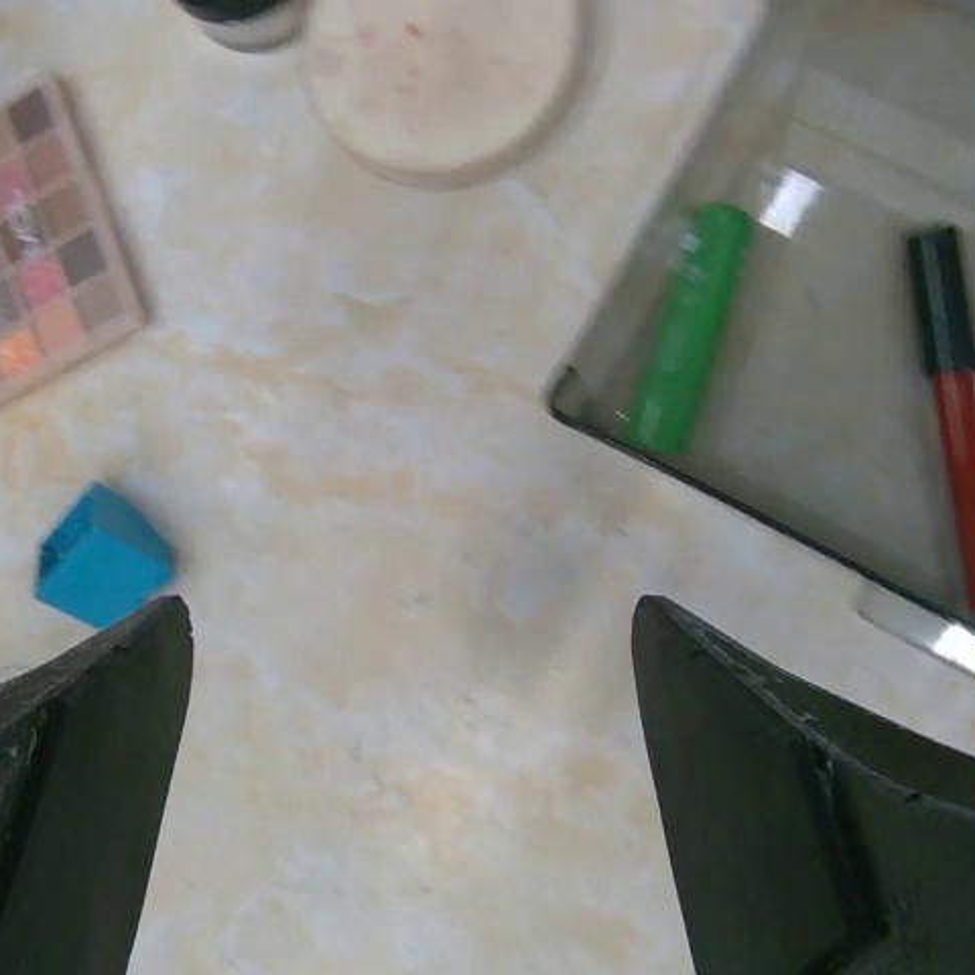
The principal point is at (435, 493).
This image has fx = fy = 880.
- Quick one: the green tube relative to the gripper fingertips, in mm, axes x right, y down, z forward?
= (79, -90, 84)
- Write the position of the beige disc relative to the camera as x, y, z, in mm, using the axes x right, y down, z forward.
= (3, -127, 265)
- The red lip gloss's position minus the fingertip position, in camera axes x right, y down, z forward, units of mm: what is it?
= (131, -84, 74)
